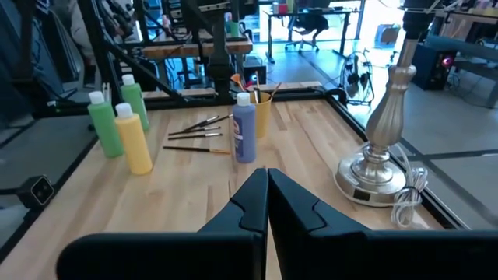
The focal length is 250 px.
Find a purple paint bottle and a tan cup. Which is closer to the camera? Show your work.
Purple paint bottle: pixel (244, 109), depth ≈ 53.2 cm
Tan cup: pixel (263, 106), depth ≈ 63.9 cm
Compare the depths: 53.2 < 63.9
Answer: purple paint bottle
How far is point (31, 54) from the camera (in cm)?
77.3
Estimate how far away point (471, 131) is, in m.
2.251
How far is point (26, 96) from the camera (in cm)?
81.2
